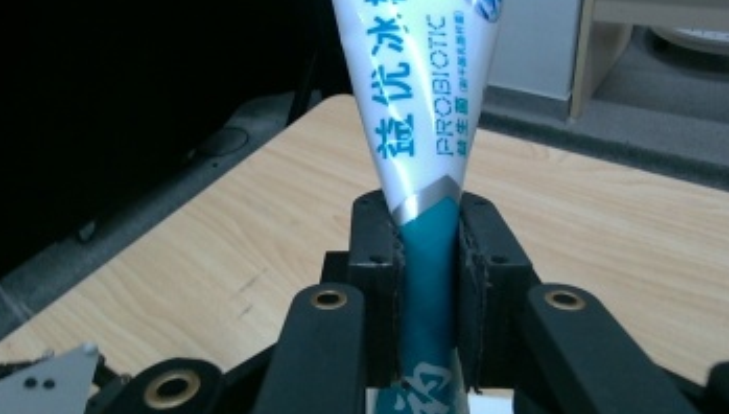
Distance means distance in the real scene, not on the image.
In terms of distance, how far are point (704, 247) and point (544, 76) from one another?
120.3 centimetres

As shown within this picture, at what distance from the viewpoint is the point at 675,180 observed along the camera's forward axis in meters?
0.384

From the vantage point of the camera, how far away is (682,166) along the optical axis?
3.942 feet

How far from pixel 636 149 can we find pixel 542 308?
4.739 feet

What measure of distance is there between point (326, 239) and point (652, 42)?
184.5 centimetres

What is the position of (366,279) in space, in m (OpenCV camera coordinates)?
(0.000, 0.012, 0.075)

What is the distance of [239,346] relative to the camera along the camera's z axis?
13.65 inches

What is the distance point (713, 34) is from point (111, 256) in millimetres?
2026

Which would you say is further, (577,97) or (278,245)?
(577,97)

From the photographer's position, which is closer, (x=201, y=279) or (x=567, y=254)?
(x=567, y=254)

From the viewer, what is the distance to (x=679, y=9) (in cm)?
109.2

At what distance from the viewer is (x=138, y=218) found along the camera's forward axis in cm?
140.1

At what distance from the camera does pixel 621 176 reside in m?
0.400

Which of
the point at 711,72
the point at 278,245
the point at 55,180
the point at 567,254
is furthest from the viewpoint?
the point at 711,72

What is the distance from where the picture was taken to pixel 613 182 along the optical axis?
0.396 m

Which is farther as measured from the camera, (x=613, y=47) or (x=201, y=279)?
(x=613, y=47)

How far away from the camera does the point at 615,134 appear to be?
1.348 metres

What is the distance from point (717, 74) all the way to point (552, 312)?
1.889m

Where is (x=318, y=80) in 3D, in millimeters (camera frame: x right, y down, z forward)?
(-146, -404, 1448)

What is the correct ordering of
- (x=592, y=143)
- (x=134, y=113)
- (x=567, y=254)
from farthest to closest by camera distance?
1. (x=592, y=143)
2. (x=134, y=113)
3. (x=567, y=254)

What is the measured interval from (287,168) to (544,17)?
111.3cm

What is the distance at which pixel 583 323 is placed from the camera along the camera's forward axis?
0.063 metres

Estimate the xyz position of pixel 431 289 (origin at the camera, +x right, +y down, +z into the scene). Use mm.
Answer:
(13, 16, 87)
